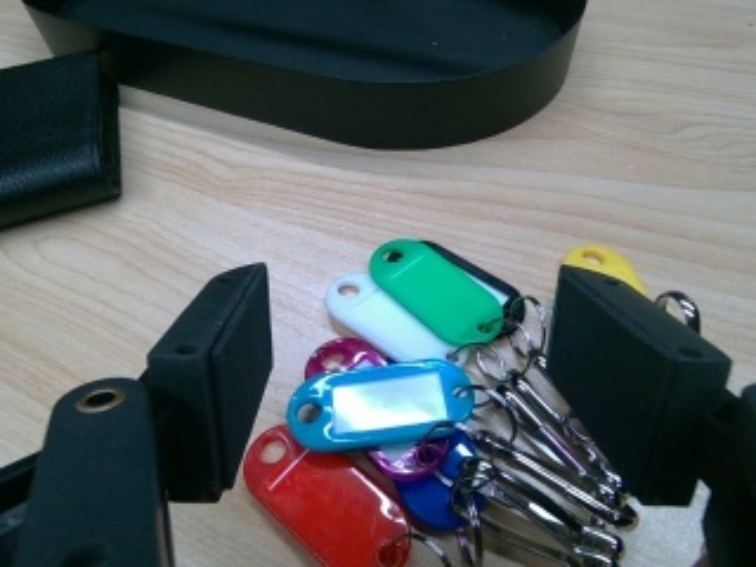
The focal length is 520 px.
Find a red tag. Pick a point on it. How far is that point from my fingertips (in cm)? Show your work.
Where the fingertips would meet: at (408, 313), depth ≈ 11.2 cm
Red tag: at (346, 520), depth ≈ 11.8 cm
Forward = object depth − fingertip depth = 11.8 − 11.2 = 0.6 cm
Right of the fingertips ≈ -1.4 cm
Down from the fingertips ≈ 4.8 cm
Straight-line distance = √(forward² + right² + down²) = √(0.6² + (-1.4)² + 4.8²) = 5.0 cm
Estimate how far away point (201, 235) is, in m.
0.18
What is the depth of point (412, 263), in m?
0.16
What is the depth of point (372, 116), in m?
0.20
